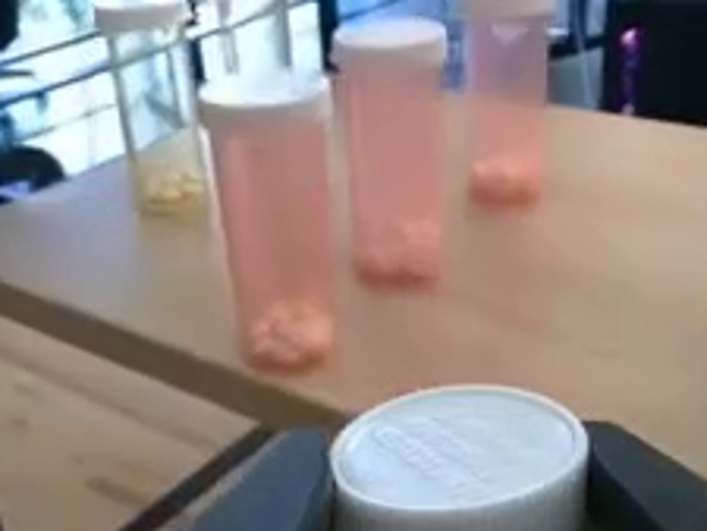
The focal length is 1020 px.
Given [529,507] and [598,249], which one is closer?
[529,507]

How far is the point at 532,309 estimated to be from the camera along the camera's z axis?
0.801 feet

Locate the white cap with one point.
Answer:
(460, 466)

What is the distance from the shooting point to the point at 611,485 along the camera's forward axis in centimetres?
8.9

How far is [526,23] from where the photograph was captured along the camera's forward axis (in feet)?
0.903

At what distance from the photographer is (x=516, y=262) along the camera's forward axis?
268 mm

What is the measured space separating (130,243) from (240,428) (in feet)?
0.618

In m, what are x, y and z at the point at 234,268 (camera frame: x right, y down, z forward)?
(-0.026, 0.001, 0.226)

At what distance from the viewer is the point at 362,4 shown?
440.7 cm

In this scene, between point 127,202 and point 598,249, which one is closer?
point 598,249

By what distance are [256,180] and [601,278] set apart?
0.098 m

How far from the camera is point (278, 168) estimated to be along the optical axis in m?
0.205

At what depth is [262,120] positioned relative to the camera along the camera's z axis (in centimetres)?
19.8

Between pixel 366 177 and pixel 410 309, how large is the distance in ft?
0.112

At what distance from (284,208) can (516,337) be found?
2.45 inches

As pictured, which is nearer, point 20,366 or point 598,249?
point 598,249

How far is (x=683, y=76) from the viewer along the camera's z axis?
105.58 inches

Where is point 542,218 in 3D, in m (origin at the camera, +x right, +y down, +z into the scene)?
(0.054, -0.013, 0.293)
